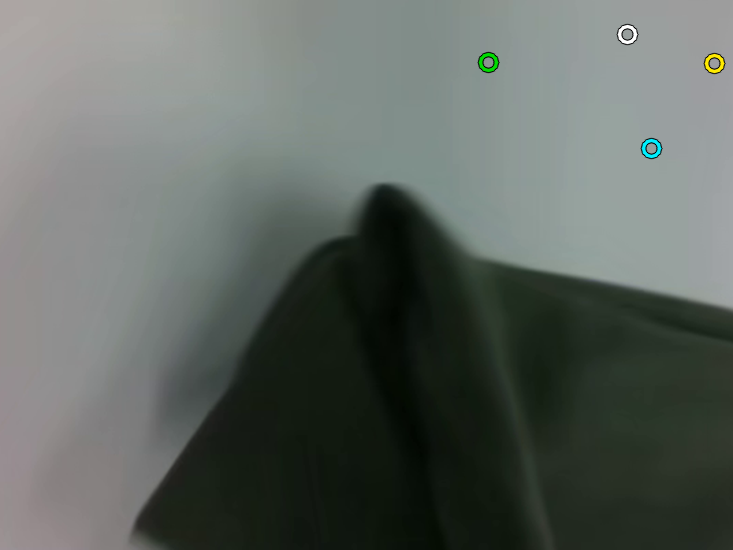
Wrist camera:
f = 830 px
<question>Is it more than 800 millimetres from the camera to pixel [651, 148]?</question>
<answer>no</answer>
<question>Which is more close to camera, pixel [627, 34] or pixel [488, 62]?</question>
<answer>pixel [488, 62]</answer>
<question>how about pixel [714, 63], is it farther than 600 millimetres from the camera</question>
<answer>no</answer>
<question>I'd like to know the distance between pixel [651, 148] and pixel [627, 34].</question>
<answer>~55 millimetres</answer>
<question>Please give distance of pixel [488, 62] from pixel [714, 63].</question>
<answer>~177 millimetres</answer>
